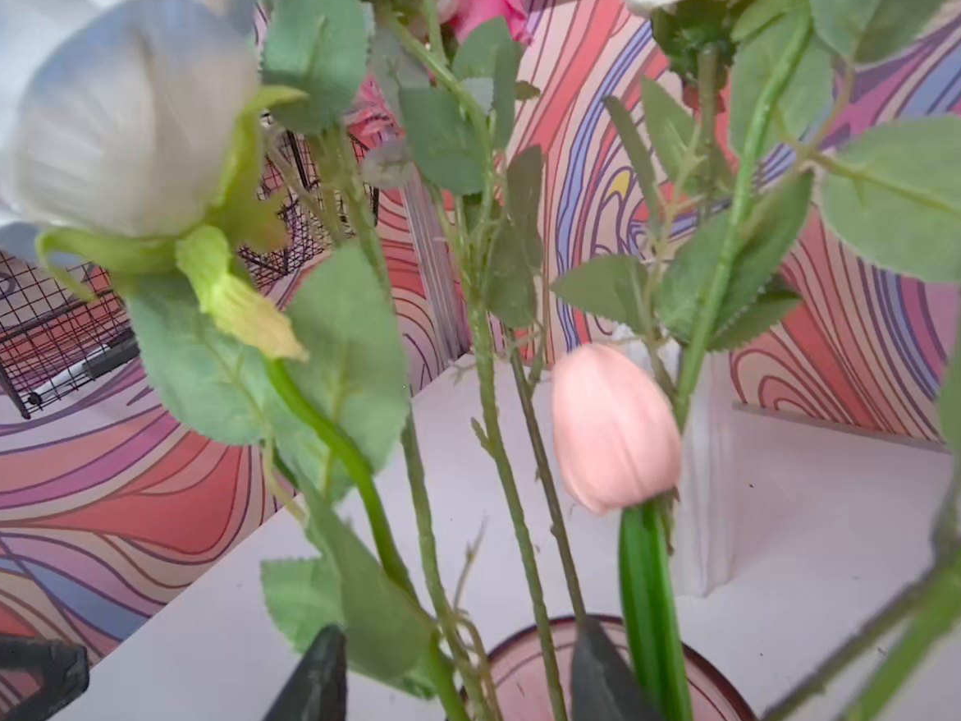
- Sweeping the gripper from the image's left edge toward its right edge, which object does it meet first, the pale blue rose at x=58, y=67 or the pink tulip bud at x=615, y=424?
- the pale blue rose
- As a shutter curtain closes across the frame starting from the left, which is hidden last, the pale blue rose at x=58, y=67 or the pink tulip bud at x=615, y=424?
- the pink tulip bud
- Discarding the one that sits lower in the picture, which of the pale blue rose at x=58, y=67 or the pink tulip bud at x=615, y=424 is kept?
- the pale blue rose
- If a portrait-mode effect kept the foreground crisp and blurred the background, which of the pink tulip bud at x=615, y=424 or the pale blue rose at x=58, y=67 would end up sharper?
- the pale blue rose
